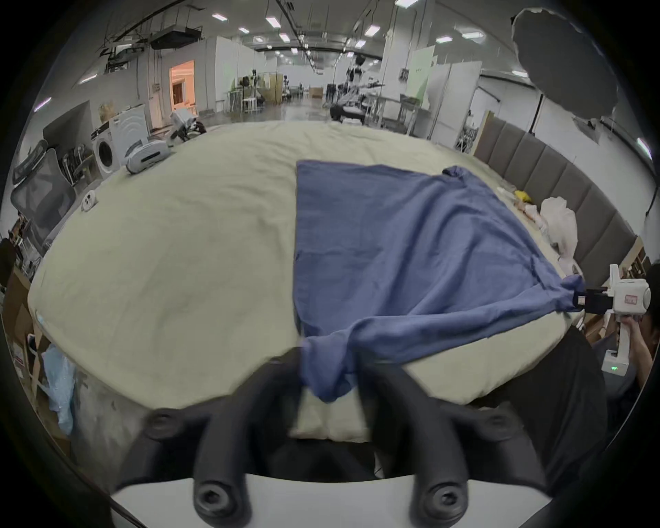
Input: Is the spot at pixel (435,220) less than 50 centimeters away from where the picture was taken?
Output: Yes
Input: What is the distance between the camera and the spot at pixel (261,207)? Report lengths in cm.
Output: 27.6 centimeters
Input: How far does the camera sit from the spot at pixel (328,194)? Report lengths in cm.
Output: 31.3 centimeters
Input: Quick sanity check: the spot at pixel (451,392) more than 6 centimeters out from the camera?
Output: Yes
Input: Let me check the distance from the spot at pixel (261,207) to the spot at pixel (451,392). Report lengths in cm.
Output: 33.3 centimeters
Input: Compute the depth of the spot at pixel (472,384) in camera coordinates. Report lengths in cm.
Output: 13.6 centimeters
